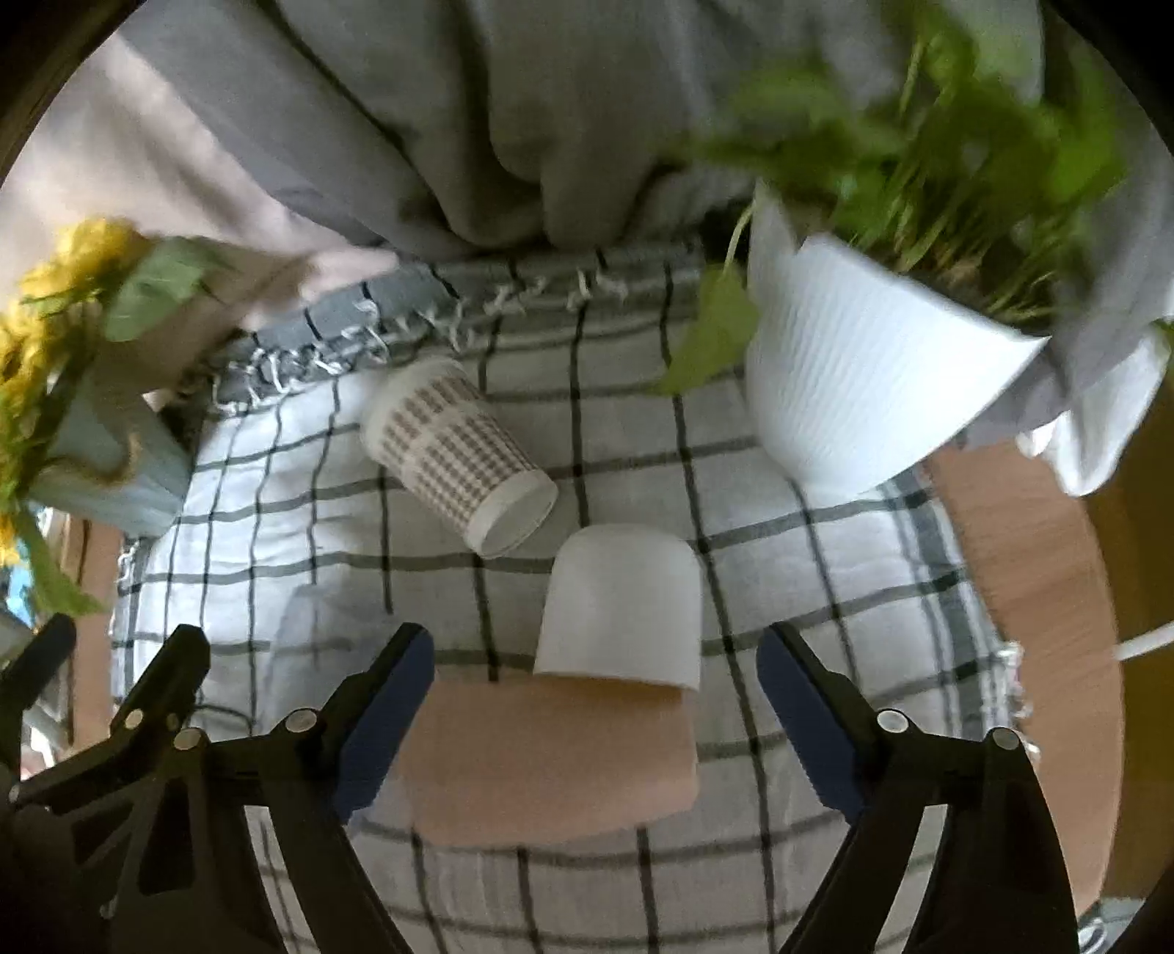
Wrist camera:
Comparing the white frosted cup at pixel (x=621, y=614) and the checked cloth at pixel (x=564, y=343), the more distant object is the checked cloth.
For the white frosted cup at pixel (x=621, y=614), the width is 0.062m.
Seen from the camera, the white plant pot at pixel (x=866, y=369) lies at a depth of 0.129m.
